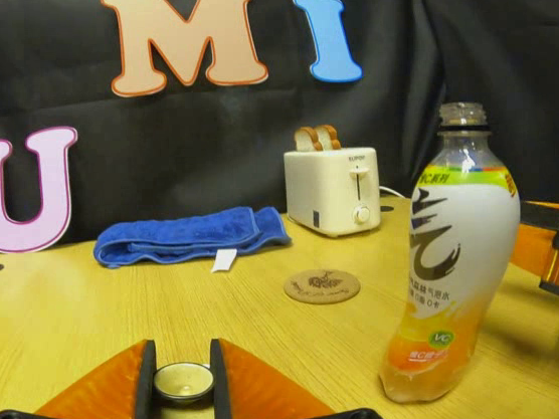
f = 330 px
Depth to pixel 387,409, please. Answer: 17.1 cm.
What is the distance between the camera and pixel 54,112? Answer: 56.7 cm.
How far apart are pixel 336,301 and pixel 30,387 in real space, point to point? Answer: 31.7 cm.
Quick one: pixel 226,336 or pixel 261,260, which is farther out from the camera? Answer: Pixel 261,260.
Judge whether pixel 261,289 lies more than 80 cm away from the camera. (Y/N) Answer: N.
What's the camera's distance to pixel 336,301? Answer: 34.8 cm.
